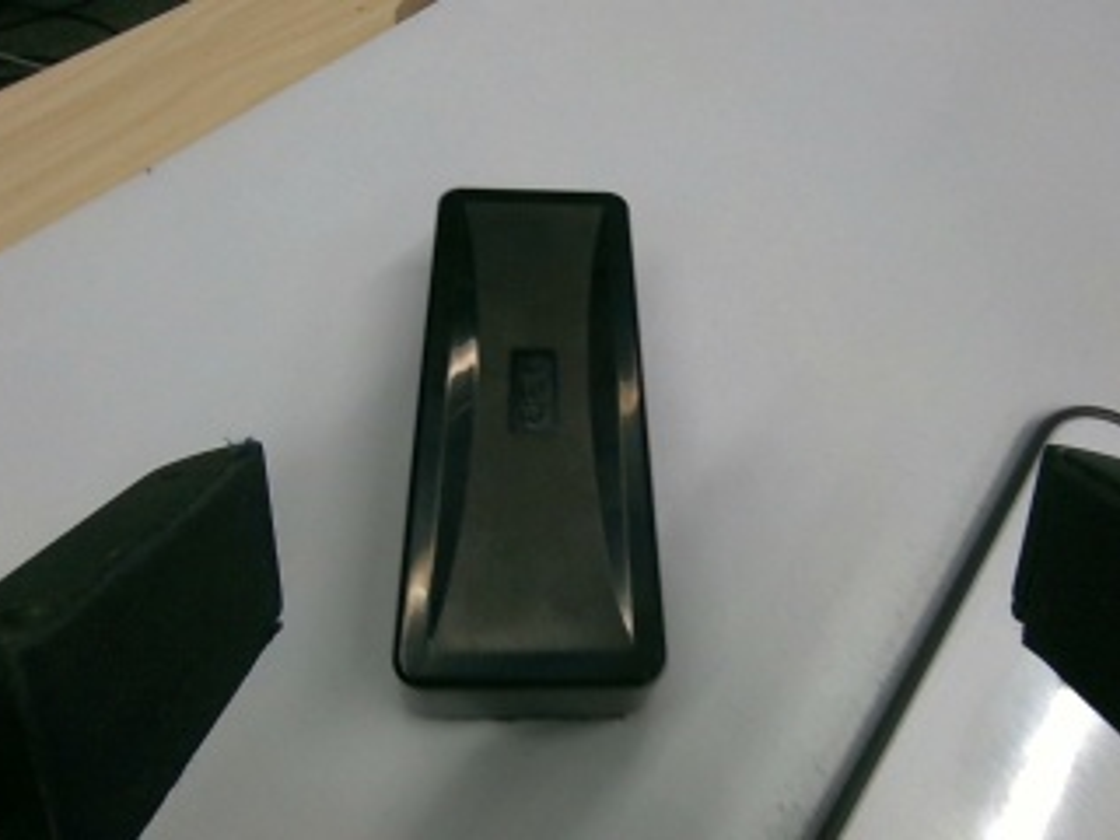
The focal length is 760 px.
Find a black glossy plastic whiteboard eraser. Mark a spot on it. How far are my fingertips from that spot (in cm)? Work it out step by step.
Where the fingertips would meet: at (642, 470), depth ≈ 11.4 cm
Black glossy plastic whiteboard eraser: at (530, 610), depth ≈ 14.4 cm
Ahead = object depth − fingertip depth = 14.4 − 11.4 = 3.0 cm
Right of the fingertips ≈ -1.9 cm
Down from the fingertips ≈ 2.8 cm
Total distance = √(ahead² + right² + down²) = √(3.0² + (-1.9)² + 2.8²) = 4.5 cm
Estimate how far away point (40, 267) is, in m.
0.212
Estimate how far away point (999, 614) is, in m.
0.173
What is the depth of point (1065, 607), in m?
0.081
